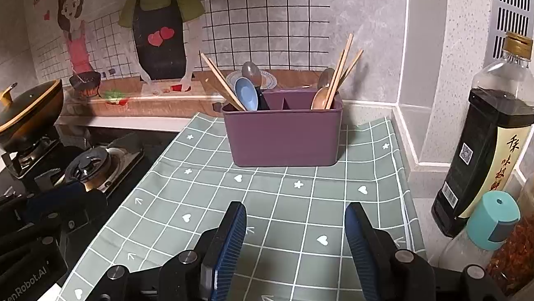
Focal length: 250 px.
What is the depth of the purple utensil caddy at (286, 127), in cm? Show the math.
True size ≈ 17.5 cm
Edge pixels: (226, 128), (340, 127)
Apparent size = √((340 - 226)² + (128 - 127)²) = 114 px
Depth = focal length × true size / apparent size = 250 × 17.5 / 114 = 38.4 cm
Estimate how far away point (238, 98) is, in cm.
42.2
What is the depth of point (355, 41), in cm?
44.1
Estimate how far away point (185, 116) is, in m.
0.584
